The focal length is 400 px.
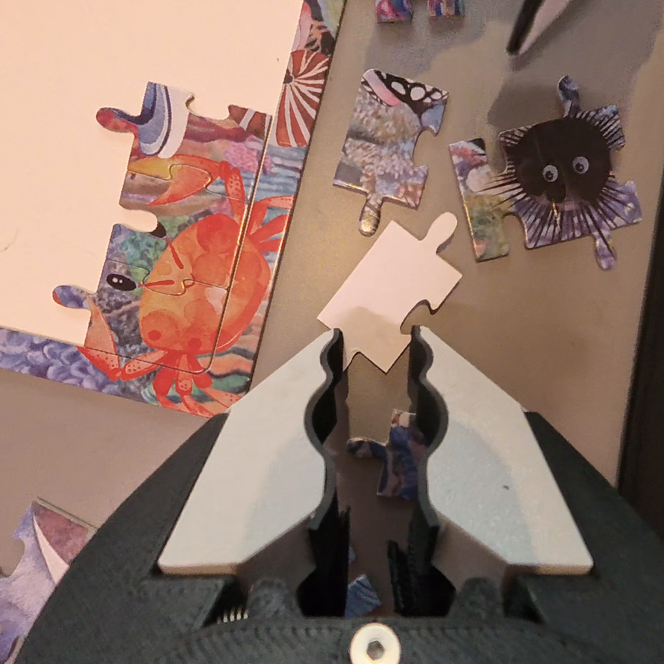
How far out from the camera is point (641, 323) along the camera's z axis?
0.148 m

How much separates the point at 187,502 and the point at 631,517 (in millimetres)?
79

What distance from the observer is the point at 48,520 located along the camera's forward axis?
6.23 inches

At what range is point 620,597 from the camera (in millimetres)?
50

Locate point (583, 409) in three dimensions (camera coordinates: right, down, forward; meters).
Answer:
(0.101, 0.031, 0.146)

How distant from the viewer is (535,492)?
0.067 m

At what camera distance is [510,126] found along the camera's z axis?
16.0 centimetres

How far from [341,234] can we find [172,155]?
70 millimetres

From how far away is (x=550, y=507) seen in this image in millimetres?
64

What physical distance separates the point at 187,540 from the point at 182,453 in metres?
0.022

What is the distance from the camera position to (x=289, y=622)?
0.162 ft

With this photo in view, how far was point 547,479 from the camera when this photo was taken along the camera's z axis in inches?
2.75

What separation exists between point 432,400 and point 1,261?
169 millimetres

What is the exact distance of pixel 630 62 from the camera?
0.517 ft

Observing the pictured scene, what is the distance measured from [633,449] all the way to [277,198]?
16.8 centimetres

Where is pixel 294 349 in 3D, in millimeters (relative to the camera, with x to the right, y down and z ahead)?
(-14, 8, 159)

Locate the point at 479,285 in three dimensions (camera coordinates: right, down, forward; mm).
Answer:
(59, -18, 155)
